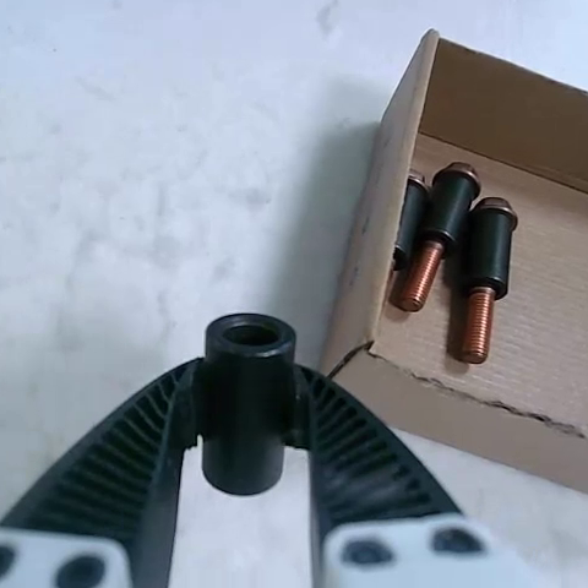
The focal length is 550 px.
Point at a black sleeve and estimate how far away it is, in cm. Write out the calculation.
Pixel: (250, 418)
Opposite edges: (246, 314), (246, 495)
Apparent size = 495 − 314 = 181 px
Real size ≈ 4.3 cm
Depth = focal length × real size ÷ apparent size = 550 × 4.3 ÷ 181 = 13.1 cm
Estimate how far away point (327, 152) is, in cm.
25.1
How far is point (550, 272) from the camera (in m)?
0.238
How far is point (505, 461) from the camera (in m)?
0.189
